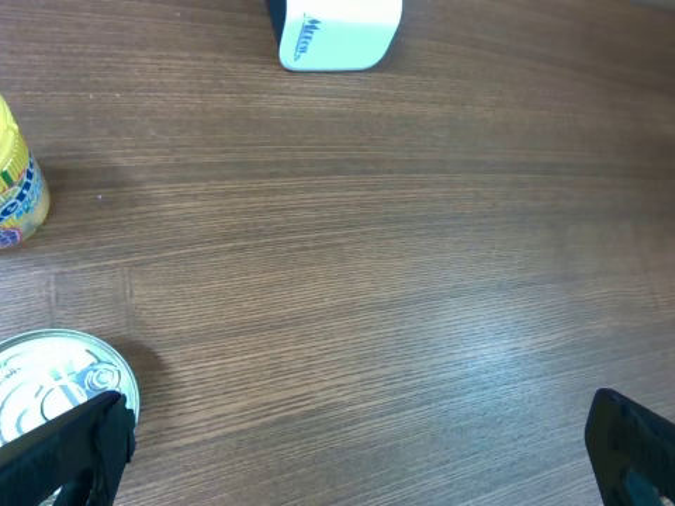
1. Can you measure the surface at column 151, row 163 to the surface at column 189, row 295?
8.6 centimeters.
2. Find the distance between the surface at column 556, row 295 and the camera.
37.1 centimeters.
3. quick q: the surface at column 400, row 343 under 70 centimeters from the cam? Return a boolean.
True
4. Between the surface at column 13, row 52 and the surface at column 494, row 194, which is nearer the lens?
The surface at column 13, row 52.
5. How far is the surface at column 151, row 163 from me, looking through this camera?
28.7 centimeters.
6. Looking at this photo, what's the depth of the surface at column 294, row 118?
33.3 centimeters.
